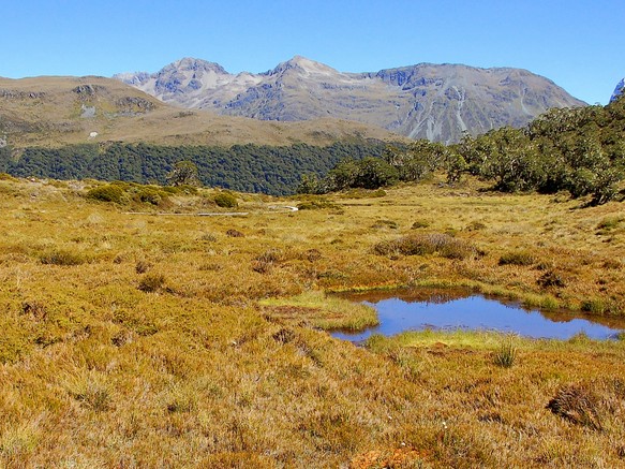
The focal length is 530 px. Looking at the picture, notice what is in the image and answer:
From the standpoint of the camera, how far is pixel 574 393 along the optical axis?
9.75 m

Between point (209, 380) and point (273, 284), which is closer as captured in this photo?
point (209, 380)

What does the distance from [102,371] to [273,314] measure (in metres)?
7.74

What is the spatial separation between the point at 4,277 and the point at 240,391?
12.6 meters

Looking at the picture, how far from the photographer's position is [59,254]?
23.3 meters

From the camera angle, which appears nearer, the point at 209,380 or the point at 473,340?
the point at 209,380

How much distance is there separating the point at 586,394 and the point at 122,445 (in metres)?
7.80

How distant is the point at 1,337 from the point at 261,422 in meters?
6.82

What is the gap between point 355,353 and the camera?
1274 cm

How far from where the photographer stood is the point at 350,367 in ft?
38.2

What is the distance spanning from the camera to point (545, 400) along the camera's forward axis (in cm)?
1010

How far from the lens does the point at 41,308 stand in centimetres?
1344

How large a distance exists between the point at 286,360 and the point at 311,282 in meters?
11.4

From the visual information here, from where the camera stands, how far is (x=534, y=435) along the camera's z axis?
336 inches

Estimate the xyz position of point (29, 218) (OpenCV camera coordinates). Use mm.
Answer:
(-20364, -1150, 36653)

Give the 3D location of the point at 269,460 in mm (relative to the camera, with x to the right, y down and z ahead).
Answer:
(-587, 3040, 7104)

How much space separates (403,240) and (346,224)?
1865 centimetres

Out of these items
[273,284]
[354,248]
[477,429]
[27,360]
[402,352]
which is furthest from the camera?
[354,248]

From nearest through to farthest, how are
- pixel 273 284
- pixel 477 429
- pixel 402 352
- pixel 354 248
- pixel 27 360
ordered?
pixel 477 429
pixel 27 360
pixel 402 352
pixel 273 284
pixel 354 248

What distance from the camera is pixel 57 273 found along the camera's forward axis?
1978 centimetres

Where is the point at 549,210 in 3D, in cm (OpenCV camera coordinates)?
(2756, -275, 6464)

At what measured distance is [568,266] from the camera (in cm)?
2508

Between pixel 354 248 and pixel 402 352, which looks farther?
pixel 354 248
